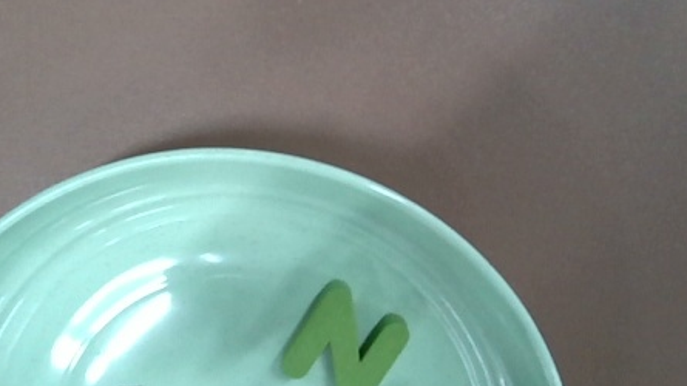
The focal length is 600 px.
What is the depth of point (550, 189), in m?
0.187
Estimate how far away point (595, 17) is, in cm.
18.0
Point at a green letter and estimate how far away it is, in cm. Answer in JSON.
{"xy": [328, 323], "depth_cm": 18.2}
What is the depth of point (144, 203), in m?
0.172
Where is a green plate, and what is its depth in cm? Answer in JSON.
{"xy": [164, 274], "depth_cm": 18.3}
